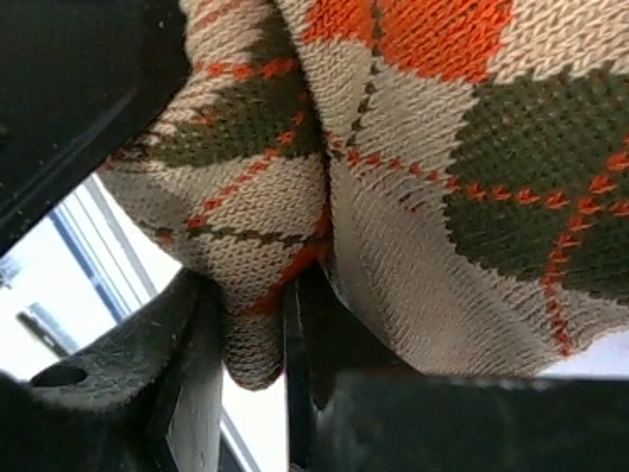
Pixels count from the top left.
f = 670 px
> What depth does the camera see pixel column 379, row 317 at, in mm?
approximately 116 mm
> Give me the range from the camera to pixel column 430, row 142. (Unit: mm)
approximately 85 mm
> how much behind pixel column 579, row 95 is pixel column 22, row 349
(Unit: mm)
approximately 781 mm
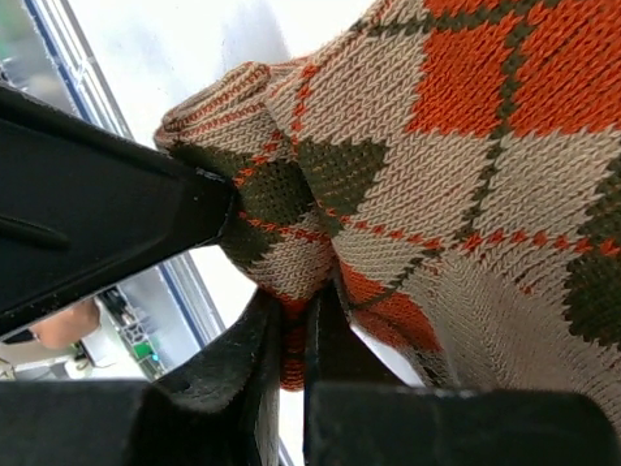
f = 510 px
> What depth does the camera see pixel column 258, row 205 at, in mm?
approximately 114 mm
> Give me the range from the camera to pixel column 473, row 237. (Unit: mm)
approximately 86 mm
